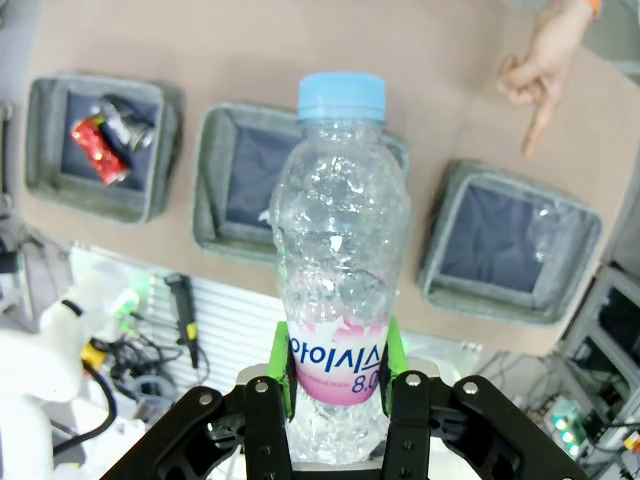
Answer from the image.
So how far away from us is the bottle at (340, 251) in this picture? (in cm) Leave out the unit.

10.4

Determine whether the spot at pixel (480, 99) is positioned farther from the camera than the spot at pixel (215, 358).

Nope

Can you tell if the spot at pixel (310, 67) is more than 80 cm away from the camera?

Nope

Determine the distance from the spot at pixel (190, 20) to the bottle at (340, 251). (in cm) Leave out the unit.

56.1

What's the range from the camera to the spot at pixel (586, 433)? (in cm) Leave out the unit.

117.1

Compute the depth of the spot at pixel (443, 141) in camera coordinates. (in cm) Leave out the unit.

53.2

